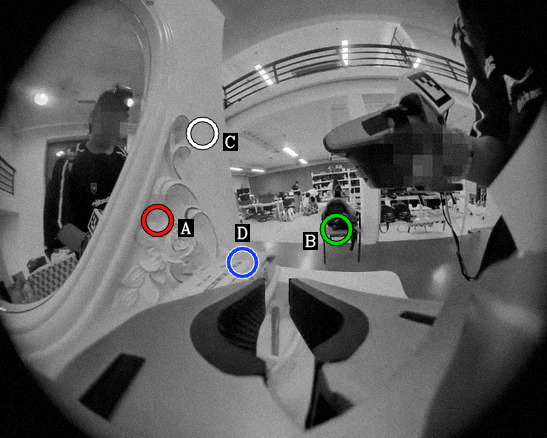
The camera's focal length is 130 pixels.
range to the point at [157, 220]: 16 cm
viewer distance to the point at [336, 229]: 148 cm
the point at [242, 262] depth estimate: 20 cm
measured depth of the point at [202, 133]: 27 cm
